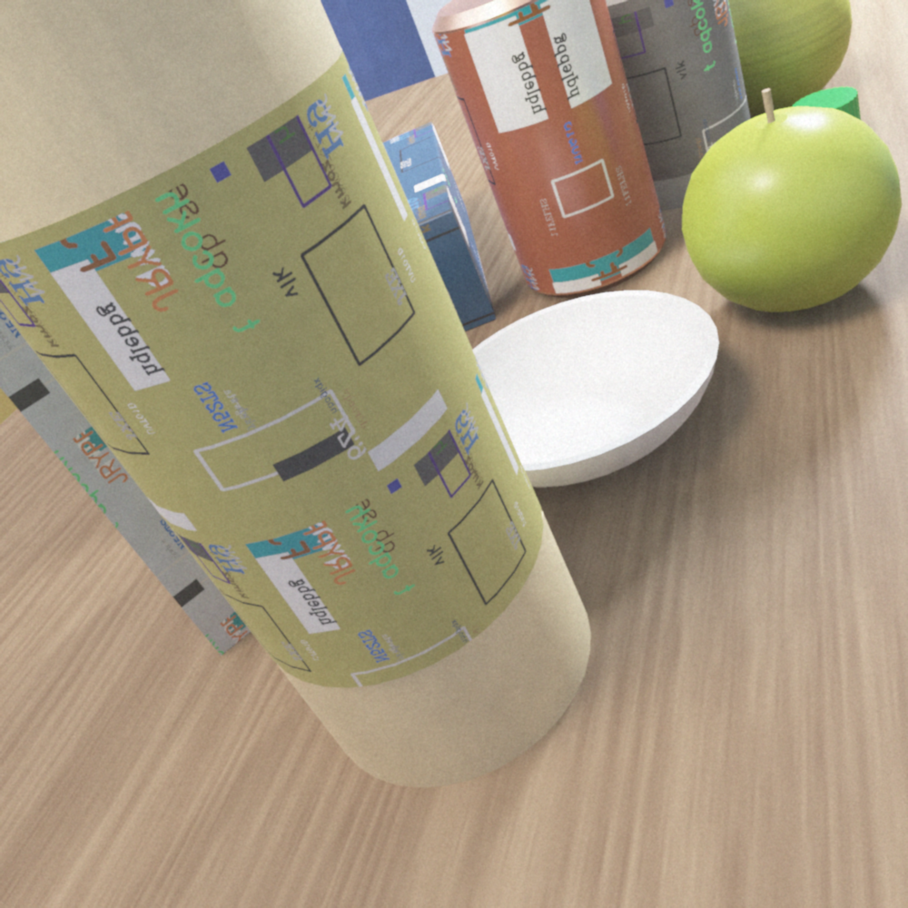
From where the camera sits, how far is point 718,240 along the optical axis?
0.28m

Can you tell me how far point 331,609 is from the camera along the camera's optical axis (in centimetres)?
17.0

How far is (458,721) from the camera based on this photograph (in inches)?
7.57

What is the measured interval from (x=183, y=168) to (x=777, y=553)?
0.561ft

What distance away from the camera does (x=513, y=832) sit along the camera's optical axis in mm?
189

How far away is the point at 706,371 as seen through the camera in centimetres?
25.1

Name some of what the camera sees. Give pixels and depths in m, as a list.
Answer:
- bowl [597,380]: 0.309 m

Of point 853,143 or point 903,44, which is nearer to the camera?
point 853,143

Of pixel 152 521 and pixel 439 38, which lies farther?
pixel 439 38

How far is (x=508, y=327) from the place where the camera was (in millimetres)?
320

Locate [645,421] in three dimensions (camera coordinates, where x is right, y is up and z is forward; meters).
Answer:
(0.062, 0.011, 0.279)

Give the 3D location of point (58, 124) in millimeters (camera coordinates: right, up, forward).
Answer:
(-54, 45, 116)

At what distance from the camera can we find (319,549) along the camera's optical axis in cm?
16.1

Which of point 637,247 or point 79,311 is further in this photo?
point 637,247

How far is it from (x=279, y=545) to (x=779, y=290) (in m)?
0.20

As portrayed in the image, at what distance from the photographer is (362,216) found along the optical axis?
144mm

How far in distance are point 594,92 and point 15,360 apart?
0.23 metres
